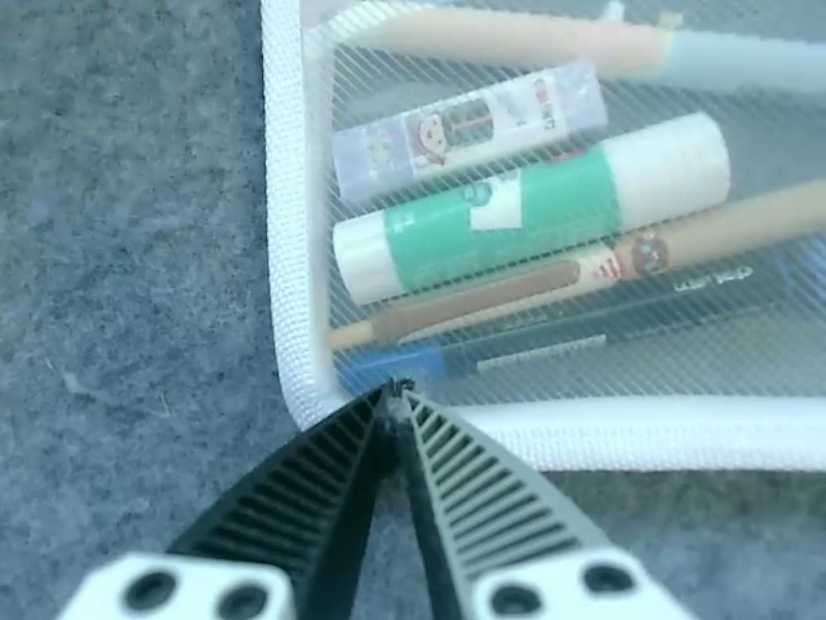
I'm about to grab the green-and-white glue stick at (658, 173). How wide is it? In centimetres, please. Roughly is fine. About 2 centimetres
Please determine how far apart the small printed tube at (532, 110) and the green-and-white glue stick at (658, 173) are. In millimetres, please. About 33 millimetres
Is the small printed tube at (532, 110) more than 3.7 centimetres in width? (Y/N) N
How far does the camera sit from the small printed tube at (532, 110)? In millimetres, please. About 142 millimetres
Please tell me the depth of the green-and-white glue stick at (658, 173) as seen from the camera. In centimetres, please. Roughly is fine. About 13 centimetres
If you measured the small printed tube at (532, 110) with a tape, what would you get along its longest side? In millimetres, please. About 68 millimetres
